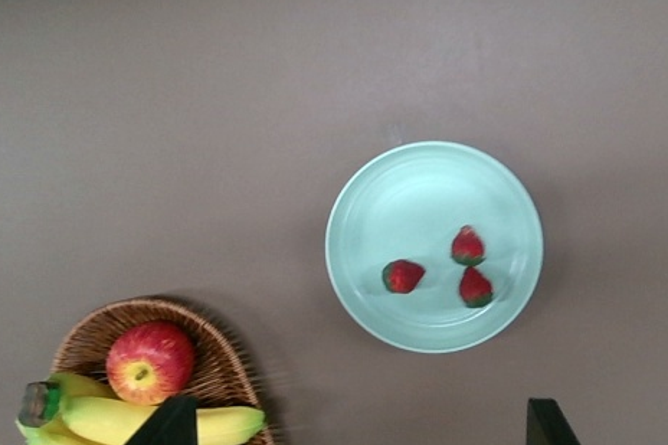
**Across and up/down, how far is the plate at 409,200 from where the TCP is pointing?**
Right: 2.0 cm and up: 2.9 cm.

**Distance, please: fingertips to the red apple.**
Approx. 40.8 cm.

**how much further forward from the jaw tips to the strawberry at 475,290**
Approx. 34.2 cm.

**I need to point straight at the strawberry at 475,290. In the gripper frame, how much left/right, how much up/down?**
Right: 8.0 cm and down: 5.1 cm.

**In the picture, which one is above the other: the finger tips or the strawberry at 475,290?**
The strawberry at 475,290.

